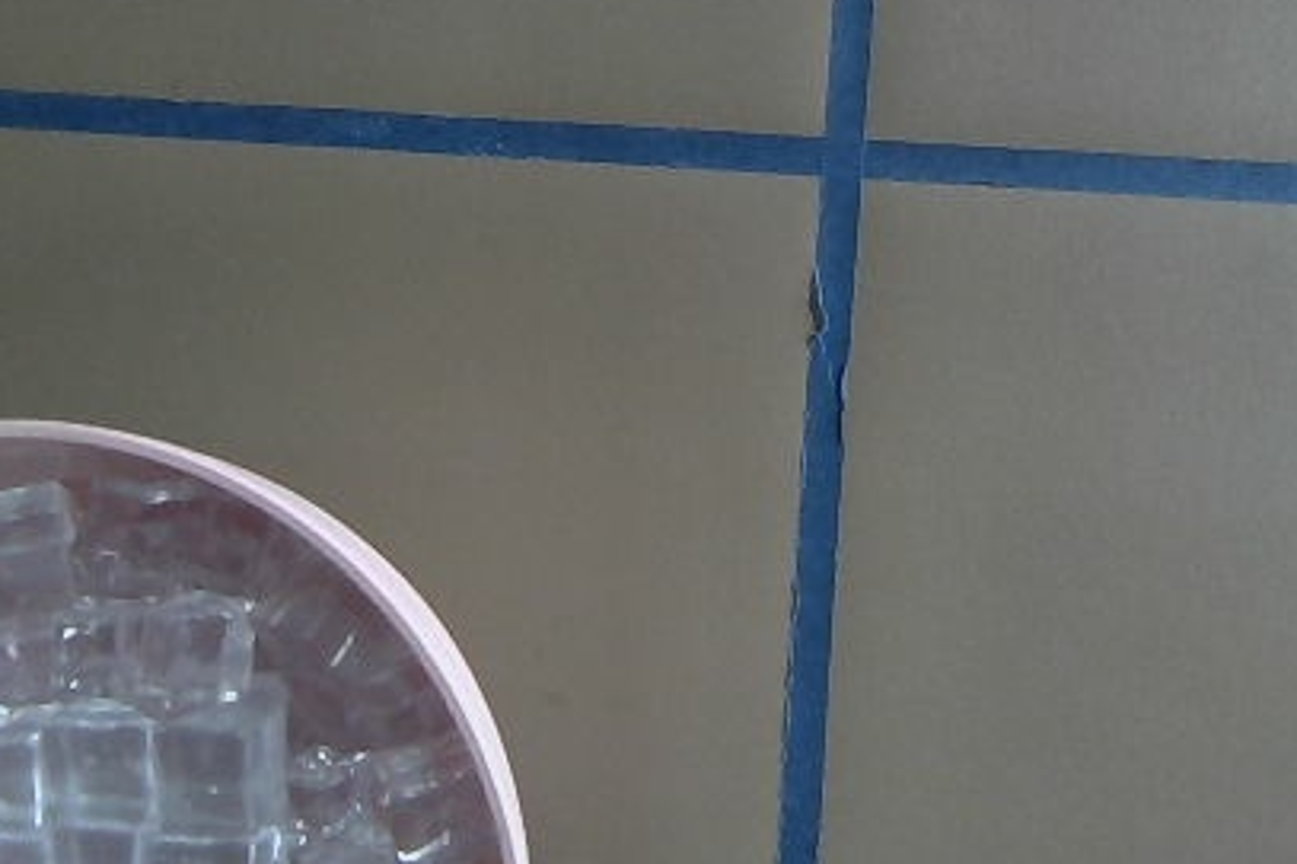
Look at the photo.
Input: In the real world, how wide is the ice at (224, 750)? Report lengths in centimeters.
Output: Approx. 2.7 centimeters.
